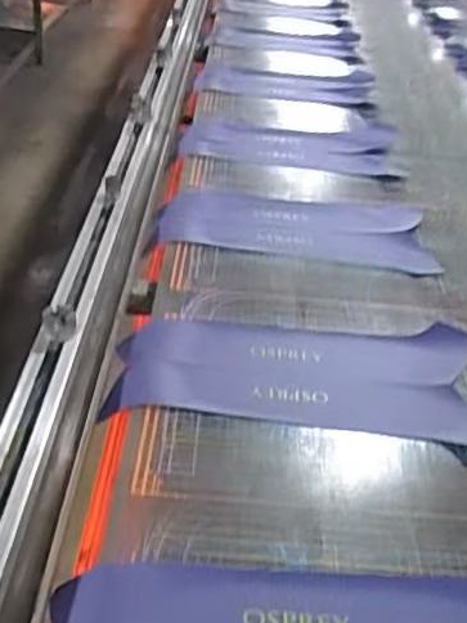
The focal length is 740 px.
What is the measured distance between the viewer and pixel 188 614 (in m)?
0.61

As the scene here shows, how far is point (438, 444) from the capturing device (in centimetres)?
81.5

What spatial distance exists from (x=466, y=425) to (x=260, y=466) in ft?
0.85

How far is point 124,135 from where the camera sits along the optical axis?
4.839 ft

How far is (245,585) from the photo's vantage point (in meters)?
0.64

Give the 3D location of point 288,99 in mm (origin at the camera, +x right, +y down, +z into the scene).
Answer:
(137, -512, 1901)

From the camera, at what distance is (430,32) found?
2.63 metres

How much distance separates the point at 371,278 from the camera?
1129 millimetres

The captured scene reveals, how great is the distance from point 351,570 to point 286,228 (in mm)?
701

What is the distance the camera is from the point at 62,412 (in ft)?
2.71

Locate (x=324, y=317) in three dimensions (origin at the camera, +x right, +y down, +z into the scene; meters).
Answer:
(0.127, 0.009, 1.031)

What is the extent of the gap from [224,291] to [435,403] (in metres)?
0.35

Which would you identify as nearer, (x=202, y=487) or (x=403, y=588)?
(x=403, y=588)

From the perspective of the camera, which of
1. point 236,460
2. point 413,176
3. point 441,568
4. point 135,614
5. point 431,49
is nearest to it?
point 135,614

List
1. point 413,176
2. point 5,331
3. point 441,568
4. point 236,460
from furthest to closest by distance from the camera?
1. point 5,331
2. point 413,176
3. point 236,460
4. point 441,568

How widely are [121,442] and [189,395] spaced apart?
0.10 metres

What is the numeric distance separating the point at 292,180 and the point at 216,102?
539 millimetres

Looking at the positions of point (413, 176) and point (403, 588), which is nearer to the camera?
point (403, 588)

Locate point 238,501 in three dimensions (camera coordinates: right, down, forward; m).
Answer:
(0.005, 0.190, 0.723)

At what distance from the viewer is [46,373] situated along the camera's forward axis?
85.5 centimetres

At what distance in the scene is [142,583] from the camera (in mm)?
630

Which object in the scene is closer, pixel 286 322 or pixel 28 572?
pixel 28 572

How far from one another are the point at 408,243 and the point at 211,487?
65.5 cm
